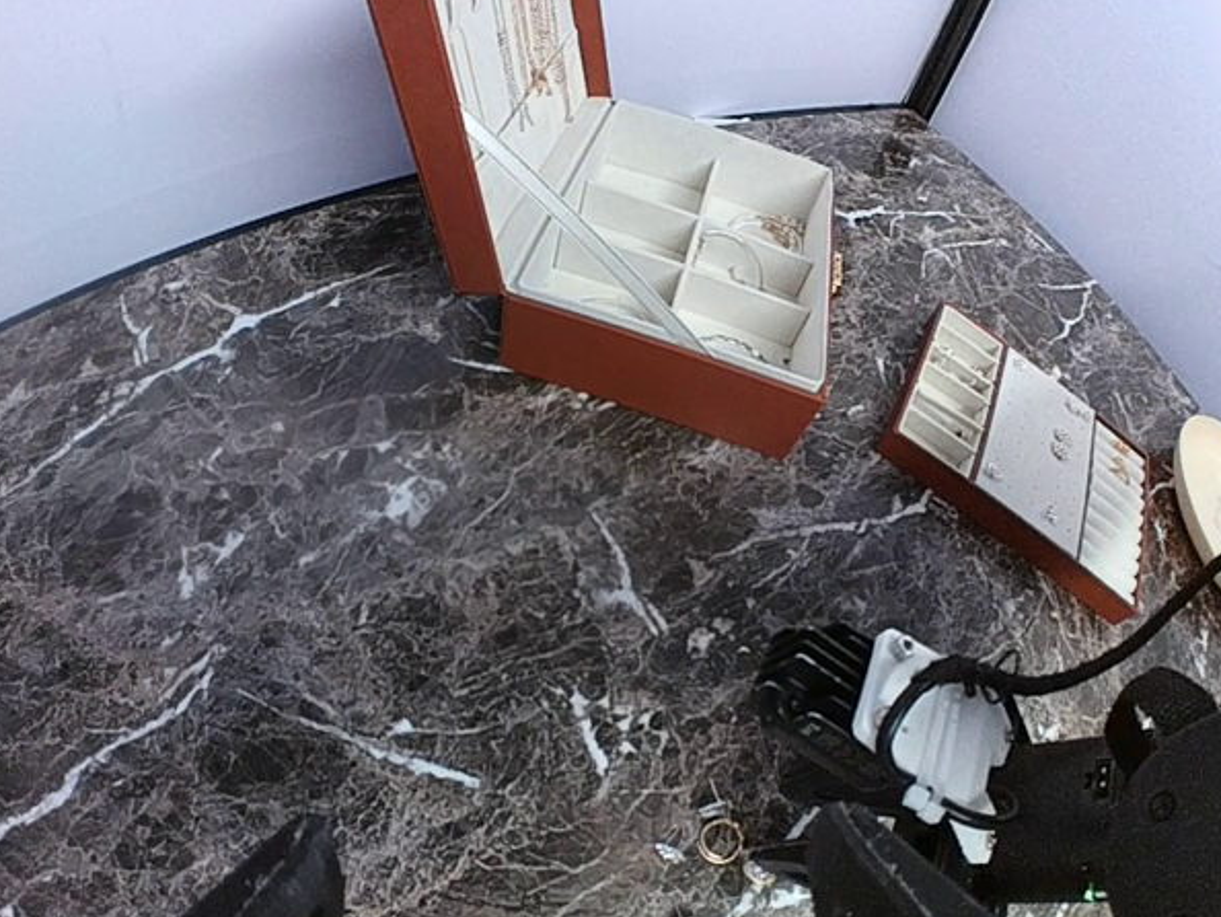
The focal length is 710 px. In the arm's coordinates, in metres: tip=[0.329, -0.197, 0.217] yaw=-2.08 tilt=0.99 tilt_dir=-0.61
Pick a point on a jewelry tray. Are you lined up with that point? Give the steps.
Jewelry tray: at (987, 430)
Where the gripper would land if lowered vertically: (500, 868)
Offset right in the picture ≈ 0.297 m
Offset up in the picture ≈ 0.232 m
Picture right, in the arm's axes = (cos(yaw), sin(yaw)) = (cos(-2.08), sin(-2.08)) = (-0.487, -0.873)
Picture up, in the arm's axes = (-sin(yaw), cos(yaw)) = (0.873, -0.487)
Move = offset right × picture right + offset up × picture up = 0.297 × (-0.487, -0.873) + 0.232 × (0.873, -0.487) = (0.058, -0.372) m
Target = tip + move = (0.329, -0.197) + (0.058, -0.372) = (0.387, -0.569) m
Distance to move = √(0.058² + (-0.372)²) = 0.376 m
Lined up (within 0.02 m)? 0.376 ≥ 0.02, so no
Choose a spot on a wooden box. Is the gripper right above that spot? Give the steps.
Wooden box: at (699, 276)
Where the gripper would land if lowered vertically: (500, 868)
Offset right in the picture ≈ 0.104 m
Offset up in the picture ≈ 0.316 m
Picture right, in the arm's axes = (cos(yaw), sin(yaw)) = (cos(-2.08), sin(-2.08)) = (-0.487, -0.873)
Picture up, in the arm's axes = (-sin(yaw), cos(yaw)) = (0.873, -0.487)
Move = offset right × picture right + offset up × picture up = 0.104 × (-0.487, -0.873) + 0.316 × (0.873, -0.487) = (0.225, -0.245) m
Target = tip + move = (0.329, -0.197) + (0.225, -0.245) = (0.554, -0.442) m
Distance to move = √(0.225² + (-0.245)²) = 0.333 m
Lined up (within 0.02 m)? 0.333 ≥ 0.02, so no
